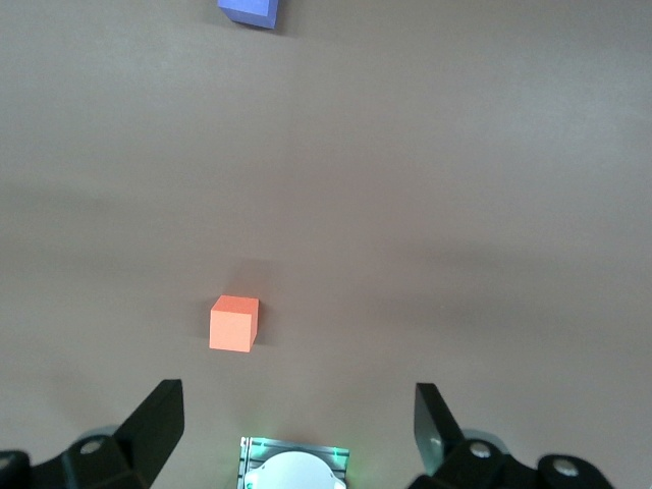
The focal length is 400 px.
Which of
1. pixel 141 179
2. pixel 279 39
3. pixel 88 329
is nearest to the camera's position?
pixel 279 39

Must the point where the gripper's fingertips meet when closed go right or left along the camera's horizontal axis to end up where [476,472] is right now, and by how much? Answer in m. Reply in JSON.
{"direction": "right", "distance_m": 0.047}

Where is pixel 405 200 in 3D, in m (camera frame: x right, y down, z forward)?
(0.115, -0.068, 0.585)

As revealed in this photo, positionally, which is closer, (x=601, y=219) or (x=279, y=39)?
(x=279, y=39)

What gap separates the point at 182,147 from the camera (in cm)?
56.4

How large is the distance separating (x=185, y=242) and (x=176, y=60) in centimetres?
25.8

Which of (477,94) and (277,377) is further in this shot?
(277,377)

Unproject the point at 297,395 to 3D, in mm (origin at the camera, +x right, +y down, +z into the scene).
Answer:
(-53, 259, 680)

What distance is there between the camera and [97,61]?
53.2 cm

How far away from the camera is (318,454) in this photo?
0.719m

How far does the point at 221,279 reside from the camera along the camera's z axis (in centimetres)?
62.1

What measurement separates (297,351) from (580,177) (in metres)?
0.510

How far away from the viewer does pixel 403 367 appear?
0.664 metres

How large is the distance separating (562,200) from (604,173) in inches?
2.68

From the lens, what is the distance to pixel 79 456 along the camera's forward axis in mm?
101

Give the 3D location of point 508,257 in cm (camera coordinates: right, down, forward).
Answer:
(27.9, 1.7, 60.9)

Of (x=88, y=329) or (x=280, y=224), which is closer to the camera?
(x=280, y=224)

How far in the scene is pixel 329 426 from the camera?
2.293 ft

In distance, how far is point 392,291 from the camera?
626 mm

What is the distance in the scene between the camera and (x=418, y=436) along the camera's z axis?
14.0 centimetres

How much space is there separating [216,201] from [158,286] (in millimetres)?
172

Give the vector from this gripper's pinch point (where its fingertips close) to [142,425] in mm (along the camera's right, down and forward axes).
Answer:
(-45, -6, -46)

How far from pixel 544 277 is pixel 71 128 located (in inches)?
29.21

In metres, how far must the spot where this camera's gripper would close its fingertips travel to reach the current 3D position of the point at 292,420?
0.589

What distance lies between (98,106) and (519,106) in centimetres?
59.0

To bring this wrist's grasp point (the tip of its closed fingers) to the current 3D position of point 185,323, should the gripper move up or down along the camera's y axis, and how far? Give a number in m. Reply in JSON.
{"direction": "down", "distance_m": 0.067}

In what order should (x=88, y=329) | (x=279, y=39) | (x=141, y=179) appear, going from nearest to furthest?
1. (x=279, y=39)
2. (x=141, y=179)
3. (x=88, y=329)
